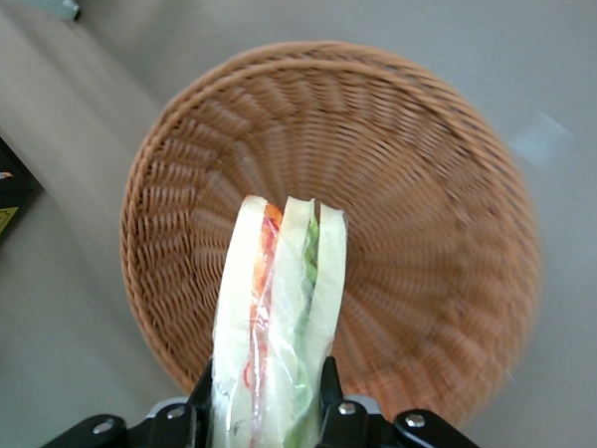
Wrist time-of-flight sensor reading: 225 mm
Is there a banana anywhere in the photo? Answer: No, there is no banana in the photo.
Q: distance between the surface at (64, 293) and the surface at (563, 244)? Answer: 45.5 cm
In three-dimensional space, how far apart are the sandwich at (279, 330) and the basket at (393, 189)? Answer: 18.4 cm
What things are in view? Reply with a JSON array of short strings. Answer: ["wrapped sandwich", "round wicker basket", "black gripper fingers", "grey surface", "partly visible black object with a yellow-green patch"]
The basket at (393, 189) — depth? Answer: 28.5 cm
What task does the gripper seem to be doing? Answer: Moving a wrapped sandwich into or out of a basket.
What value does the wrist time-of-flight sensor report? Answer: 225 mm
